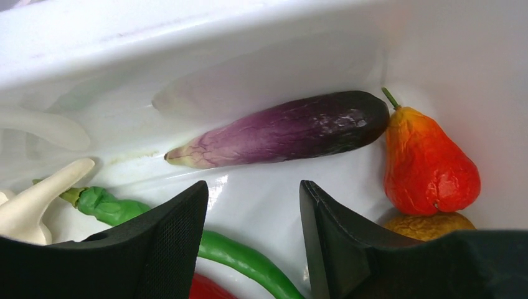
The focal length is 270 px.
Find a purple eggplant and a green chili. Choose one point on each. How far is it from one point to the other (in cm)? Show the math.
Purple eggplant: at (323, 124), depth ~ 18.5 cm
Green chili: at (222, 250), depth ~ 20.8 cm
Offset across the image ~ 12.0 cm
Depth offset = 20.8 - 18.5 = 2.3 cm
Distance = sqrt(offset across the image**2 + depth offset**2) = sqrt(12.0**2 + 2.3**2) = 12.2 cm
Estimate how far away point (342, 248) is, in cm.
7.2
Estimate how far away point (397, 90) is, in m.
0.207
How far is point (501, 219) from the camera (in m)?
0.217
